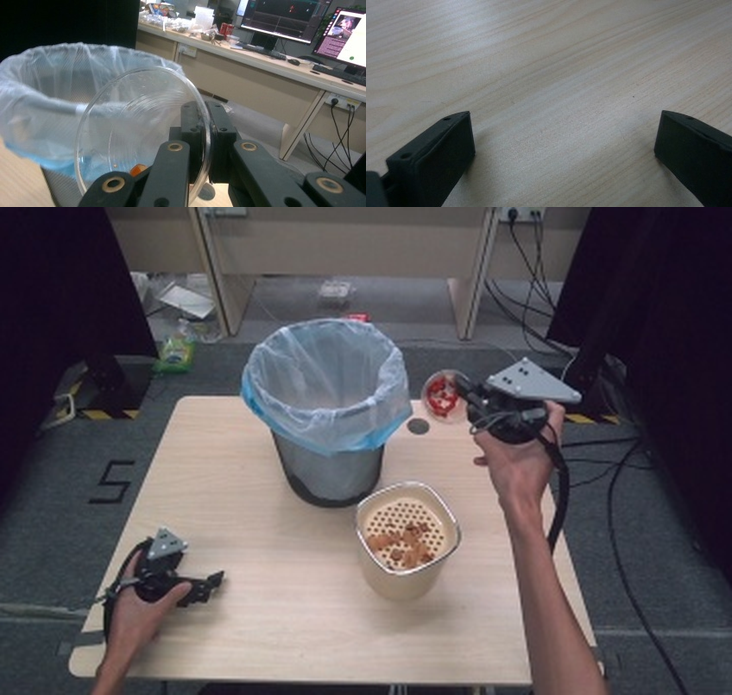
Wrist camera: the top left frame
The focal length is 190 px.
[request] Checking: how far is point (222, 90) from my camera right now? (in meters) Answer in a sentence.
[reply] Looking through the camera, point (222, 90) is about 1.594 meters away.
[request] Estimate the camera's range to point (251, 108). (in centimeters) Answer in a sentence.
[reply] From the lens, point (251, 108) is about 152.0 centimeters away.
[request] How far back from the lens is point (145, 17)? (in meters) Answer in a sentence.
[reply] The z-distance from the camera to point (145, 17) is 1.628 meters.
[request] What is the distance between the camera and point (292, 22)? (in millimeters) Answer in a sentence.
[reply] The depth of point (292, 22) is 1477 millimeters.
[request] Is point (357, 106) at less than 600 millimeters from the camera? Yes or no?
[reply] no
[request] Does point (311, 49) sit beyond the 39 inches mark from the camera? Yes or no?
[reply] yes
